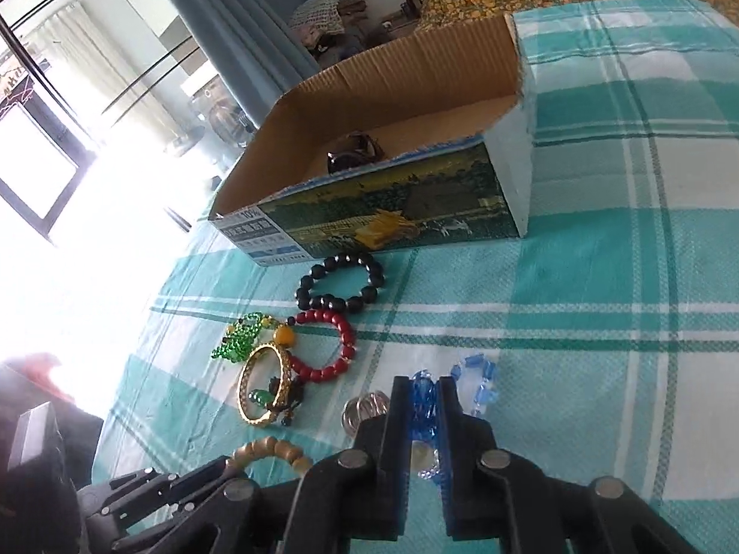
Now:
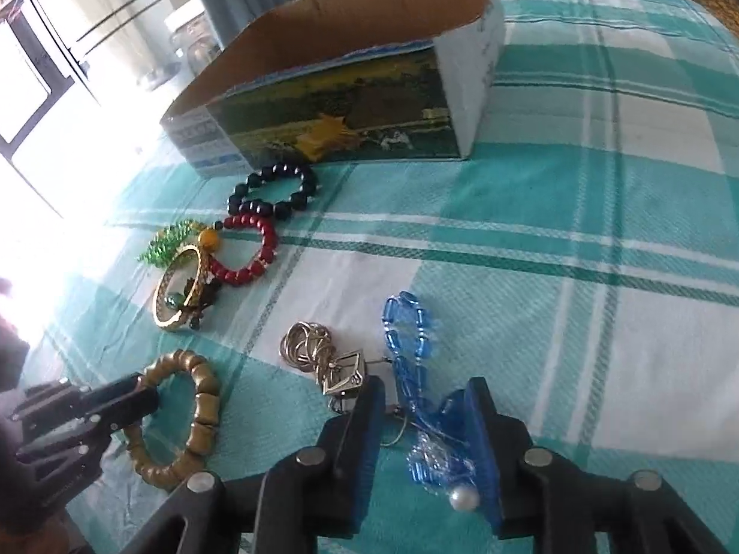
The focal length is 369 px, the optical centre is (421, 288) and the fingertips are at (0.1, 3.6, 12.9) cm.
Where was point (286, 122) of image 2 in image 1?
[343, 218]
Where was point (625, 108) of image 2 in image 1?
[663, 155]
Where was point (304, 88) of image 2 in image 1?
[358, 188]
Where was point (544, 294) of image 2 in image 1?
[614, 371]
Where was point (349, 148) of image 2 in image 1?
[409, 237]
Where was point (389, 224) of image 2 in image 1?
[464, 314]
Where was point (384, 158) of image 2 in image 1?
[445, 243]
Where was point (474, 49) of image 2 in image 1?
[519, 132]
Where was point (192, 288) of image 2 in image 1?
[278, 388]
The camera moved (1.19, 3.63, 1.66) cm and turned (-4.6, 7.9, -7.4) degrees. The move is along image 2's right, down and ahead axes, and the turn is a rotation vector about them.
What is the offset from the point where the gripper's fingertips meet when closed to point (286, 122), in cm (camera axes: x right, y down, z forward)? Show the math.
In image 1: (343, 218)
Lens distortion: too large to triangulate
Estimated depth ≈ 22.7 cm
Right of the camera ≈ -9.4 cm
Down from the camera ≈ -11.6 cm
Offset = (right, down, depth) - fingertips = (-9.4, -11.6, 22.7) - (0.1, 3.6, 12.9) = (-9.5, -15.2, 9.8) cm
Would the fingertips close on that exact spot? no
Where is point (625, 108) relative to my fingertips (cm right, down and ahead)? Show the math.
In image 1: (663, 155)
Lens distortion: too large to triangulate
Estimated depth ≈ 21.7 cm
Right of the camera ≈ 15.0 cm
Down from the camera ≈ -13.2 cm
Offset = (right, down, depth) - fingertips = (15.0, -13.2, 21.7) - (0.1, 3.6, 12.9) = (14.9, -16.8, 8.8) cm
Would the fingertips close on that exact spot? no
